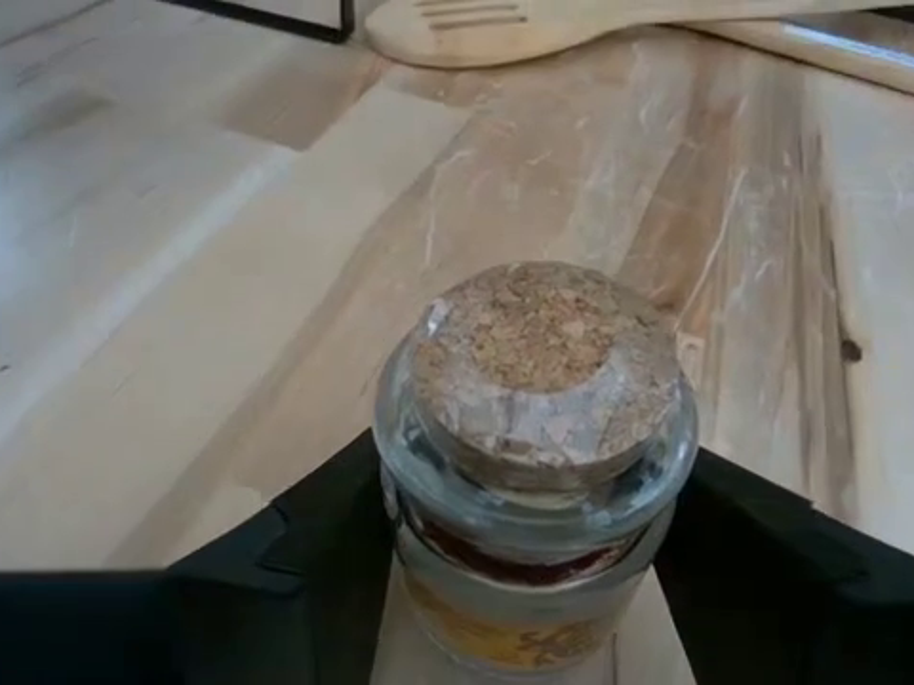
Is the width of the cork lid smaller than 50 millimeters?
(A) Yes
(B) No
(A) Yes

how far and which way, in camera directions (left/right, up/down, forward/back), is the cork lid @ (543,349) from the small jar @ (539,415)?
1 millimeter right, 7 millimeters up and 5 millimeters forward

